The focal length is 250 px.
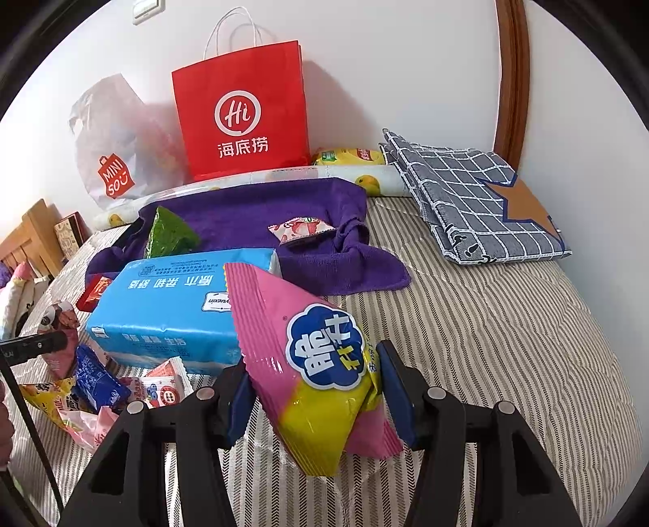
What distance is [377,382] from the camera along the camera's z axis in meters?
0.10

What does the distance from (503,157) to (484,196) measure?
0.26 meters

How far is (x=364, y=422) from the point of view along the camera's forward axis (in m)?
0.10

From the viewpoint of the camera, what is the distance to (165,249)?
0.802 ft

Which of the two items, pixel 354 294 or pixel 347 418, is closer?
pixel 347 418

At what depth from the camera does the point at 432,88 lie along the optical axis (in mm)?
368

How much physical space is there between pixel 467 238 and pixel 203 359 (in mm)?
272

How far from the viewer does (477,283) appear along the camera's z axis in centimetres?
22.6

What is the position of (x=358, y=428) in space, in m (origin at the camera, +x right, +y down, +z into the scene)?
(0.017, 0.065, 0.096)

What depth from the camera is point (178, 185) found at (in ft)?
1.37

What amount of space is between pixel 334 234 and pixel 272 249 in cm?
10.1

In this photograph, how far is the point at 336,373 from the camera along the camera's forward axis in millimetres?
91

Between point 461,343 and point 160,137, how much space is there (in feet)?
1.89

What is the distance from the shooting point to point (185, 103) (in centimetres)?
30.3

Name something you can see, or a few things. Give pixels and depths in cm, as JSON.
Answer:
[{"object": "folded grey checked cloth", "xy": [478, 195], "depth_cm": 31.8}]

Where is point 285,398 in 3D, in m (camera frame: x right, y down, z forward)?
(-0.013, 0.044, 0.087)

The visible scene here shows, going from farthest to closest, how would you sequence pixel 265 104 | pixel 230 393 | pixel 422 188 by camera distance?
1. pixel 265 104
2. pixel 422 188
3. pixel 230 393

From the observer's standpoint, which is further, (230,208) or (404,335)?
(230,208)
